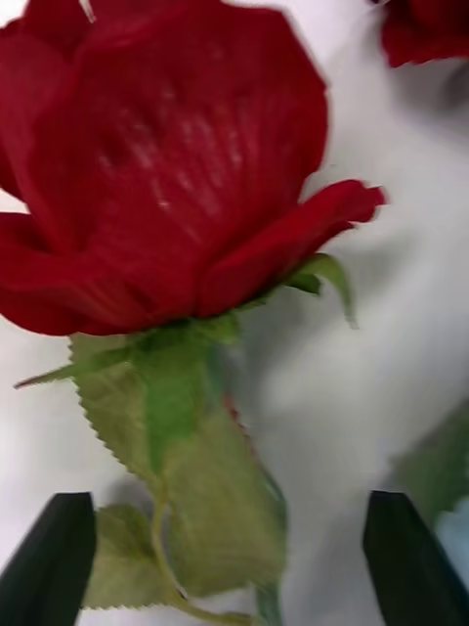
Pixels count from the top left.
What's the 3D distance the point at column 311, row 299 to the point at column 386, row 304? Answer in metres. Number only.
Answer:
0.024
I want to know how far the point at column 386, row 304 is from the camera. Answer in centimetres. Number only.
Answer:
12.1
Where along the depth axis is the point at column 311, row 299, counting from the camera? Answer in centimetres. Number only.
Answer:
12.2
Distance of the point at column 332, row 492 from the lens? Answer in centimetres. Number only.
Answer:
11.9
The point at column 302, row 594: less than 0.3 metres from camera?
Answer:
yes
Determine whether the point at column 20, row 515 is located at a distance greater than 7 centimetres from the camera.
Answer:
yes
